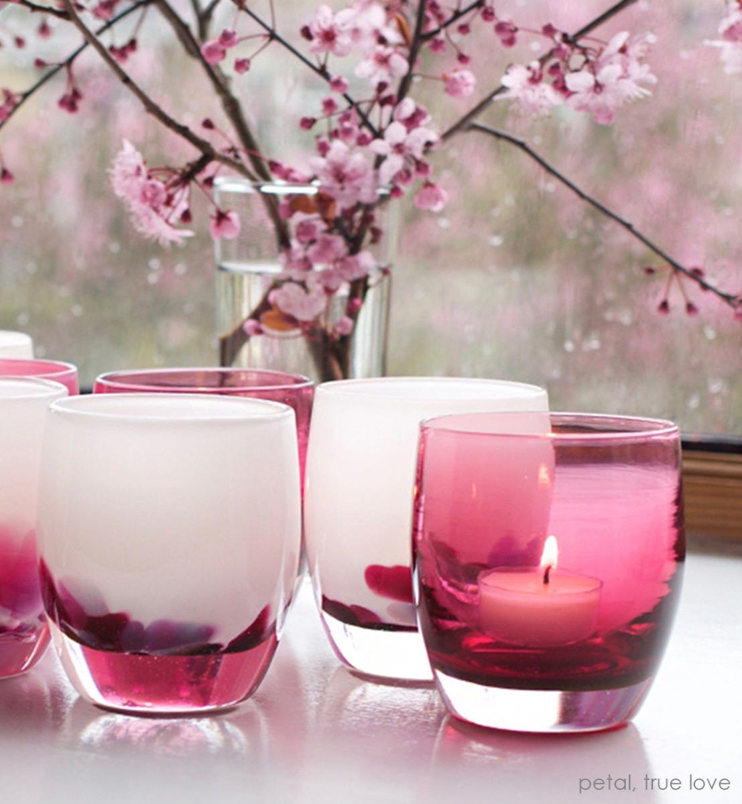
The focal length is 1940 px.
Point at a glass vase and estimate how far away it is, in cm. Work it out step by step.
Location: (267, 275)
Opposite edges: (214, 183), (357, 376)
Apparent size = √((357 − 214)² + (376 − 183)²) = 240 px
Real size ≈ 11.8 cm
Distance from the camera = focal length × real size ÷ apparent size = 1940 × 11.8 ÷ 240 = 95.4 cm
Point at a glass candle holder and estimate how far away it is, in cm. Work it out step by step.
Location: (548, 563)
Opposite edges: (538, 730), (553, 414)
Apparent size = √((553 − 538)² + (730 − 414)²) = 316 px
Real size ≈ 9.5 cm
Distance from the camera = focal length × real size ÷ apparent size = 1940 × 9.5 ÷ 316 = 58.3 cm
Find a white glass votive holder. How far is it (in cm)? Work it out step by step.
Location: (169, 546)
Opposite edges: (159, 712), (173, 394)
Apparent size = √((173 − 159)² + (712 − 394)²) = 318 px
Real size ≈ 9.8 cm
Distance from the camera = focal length × real size ÷ apparent size = 1940 × 9.8 ÷ 318 = 59.8 cm
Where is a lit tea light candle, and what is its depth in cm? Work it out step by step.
Location: (538, 602)
Opposite edges: (480, 602), (596, 604)
Apparent size = √((596 − 480)² + (604 − 602)²) = 116 px
Real size ≈ 3.5 cm
Distance from the camera = focal length × real size ÷ apparent size = 1940 × 3.5 ÷ 116 = 58.5 cm
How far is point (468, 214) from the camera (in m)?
1.127
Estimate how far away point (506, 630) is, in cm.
58.2
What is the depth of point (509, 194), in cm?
111.9
